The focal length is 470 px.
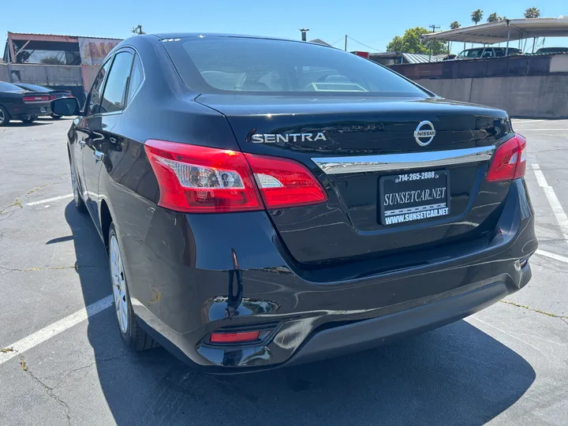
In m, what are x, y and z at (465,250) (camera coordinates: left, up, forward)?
(-0.81, -0.17, 2.10)

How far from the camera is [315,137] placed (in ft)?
5.79

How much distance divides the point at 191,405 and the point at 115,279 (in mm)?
967

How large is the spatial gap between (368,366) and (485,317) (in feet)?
3.43

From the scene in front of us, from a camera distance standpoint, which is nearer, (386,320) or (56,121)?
(386,320)

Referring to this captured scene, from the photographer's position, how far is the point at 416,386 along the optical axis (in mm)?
2373

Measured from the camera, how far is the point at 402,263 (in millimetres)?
1945

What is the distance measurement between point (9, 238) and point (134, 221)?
319 cm

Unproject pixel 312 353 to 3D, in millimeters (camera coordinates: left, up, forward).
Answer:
(-109, -546, 1823)

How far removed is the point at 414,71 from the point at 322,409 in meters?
26.0

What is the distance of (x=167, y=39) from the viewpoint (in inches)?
106

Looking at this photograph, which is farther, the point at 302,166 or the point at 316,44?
the point at 316,44

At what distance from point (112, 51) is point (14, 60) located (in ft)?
133

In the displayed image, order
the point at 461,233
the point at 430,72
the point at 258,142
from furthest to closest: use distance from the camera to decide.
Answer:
1. the point at 430,72
2. the point at 461,233
3. the point at 258,142

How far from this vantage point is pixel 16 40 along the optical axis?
3691 centimetres

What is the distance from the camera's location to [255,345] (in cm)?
174

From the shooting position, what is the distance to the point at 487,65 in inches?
869

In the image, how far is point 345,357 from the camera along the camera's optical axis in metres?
2.58

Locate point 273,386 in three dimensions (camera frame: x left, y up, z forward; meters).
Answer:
(0.05, -0.87, 2.34)

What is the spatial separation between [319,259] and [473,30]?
29749mm

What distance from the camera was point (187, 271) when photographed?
5.63ft

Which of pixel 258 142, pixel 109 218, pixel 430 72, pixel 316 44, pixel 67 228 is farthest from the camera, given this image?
pixel 430 72
